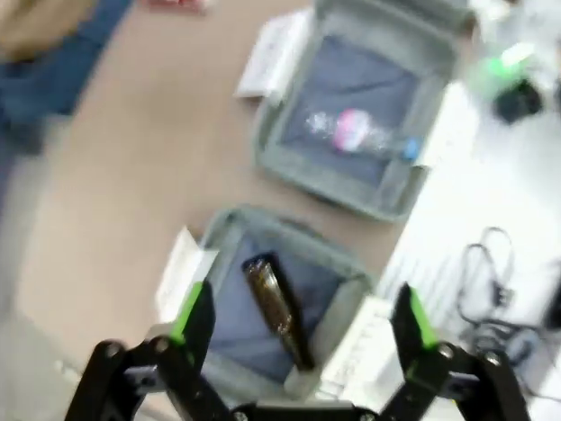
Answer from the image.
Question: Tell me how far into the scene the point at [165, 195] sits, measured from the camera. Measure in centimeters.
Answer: 45.6cm.

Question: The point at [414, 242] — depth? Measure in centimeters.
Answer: 46.4cm.

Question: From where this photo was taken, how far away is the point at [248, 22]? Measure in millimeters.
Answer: 455mm.

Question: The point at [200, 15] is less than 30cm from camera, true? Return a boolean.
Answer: False

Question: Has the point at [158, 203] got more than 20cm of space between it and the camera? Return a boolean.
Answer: True

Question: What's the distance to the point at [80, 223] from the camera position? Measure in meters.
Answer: 0.453m.

